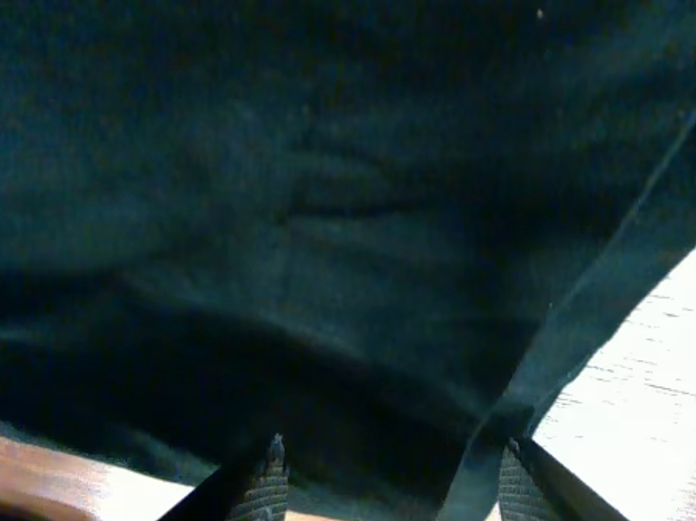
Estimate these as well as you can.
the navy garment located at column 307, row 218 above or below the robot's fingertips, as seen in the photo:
above
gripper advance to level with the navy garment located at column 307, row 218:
2.9 centimeters
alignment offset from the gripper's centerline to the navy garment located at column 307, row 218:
left 1.8 centimeters / up 3.8 centimeters
